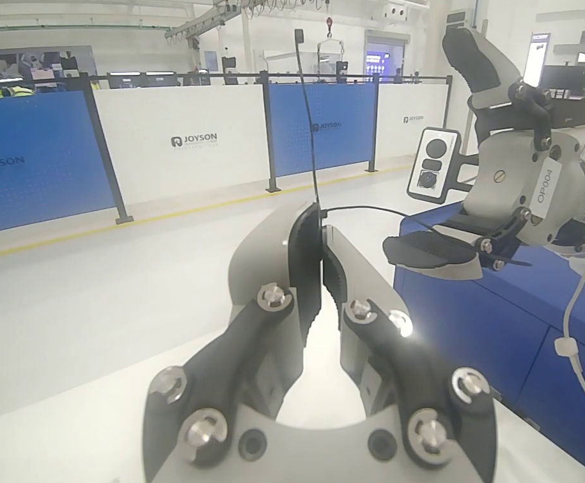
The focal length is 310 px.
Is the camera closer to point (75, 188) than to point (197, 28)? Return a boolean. true
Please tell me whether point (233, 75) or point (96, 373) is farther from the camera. Farther: point (233, 75)
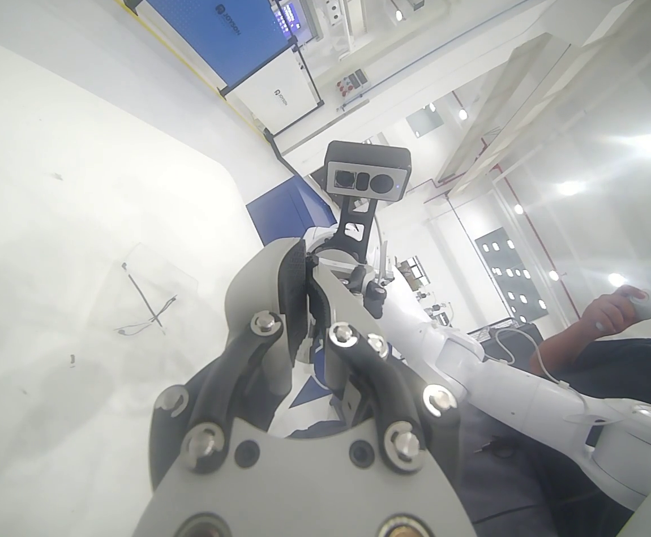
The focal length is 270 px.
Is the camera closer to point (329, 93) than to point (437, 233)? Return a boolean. true
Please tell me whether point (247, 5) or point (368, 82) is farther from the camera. Farther: point (368, 82)
